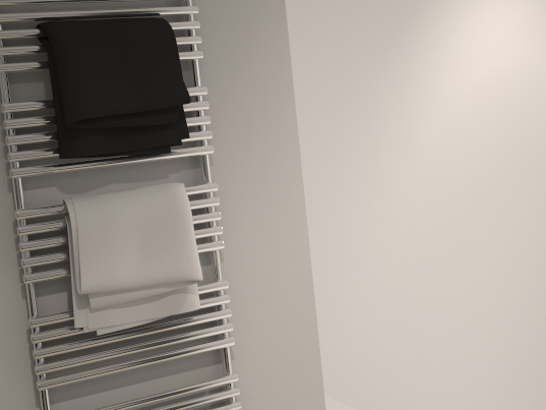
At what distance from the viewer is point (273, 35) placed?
2.23m

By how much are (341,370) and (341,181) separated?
1039 millimetres

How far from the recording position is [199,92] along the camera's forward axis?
209 cm

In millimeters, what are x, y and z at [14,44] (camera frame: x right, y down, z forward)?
(-557, -346, 1935)

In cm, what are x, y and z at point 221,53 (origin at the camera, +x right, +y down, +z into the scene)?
(-13, -37, 216)

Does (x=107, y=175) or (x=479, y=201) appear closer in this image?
(x=107, y=175)

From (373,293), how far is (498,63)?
1444mm

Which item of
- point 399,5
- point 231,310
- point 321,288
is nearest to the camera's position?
point 231,310

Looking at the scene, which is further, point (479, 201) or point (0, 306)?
point (479, 201)

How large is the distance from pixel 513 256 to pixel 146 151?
1.99 m

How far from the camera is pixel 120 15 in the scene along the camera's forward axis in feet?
6.56

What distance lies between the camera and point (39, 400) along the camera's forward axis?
1.99 metres

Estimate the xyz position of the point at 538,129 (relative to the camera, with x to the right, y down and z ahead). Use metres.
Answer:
(0.98, -0.28, 3.32)

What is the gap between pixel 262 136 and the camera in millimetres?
2227

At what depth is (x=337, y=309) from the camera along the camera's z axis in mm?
4784

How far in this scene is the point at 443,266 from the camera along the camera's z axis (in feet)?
12.9

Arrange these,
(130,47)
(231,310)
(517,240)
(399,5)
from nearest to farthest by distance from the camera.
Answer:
1. (130,47)
2. (231,310)
3. (517,240)
4. (399,5)

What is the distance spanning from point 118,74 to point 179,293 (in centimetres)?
51

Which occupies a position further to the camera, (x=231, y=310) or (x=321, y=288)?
(x=321, y=288)

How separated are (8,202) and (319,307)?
317cm

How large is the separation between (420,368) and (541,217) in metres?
1.13

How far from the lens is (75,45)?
188 cm

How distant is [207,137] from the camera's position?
6.93ft
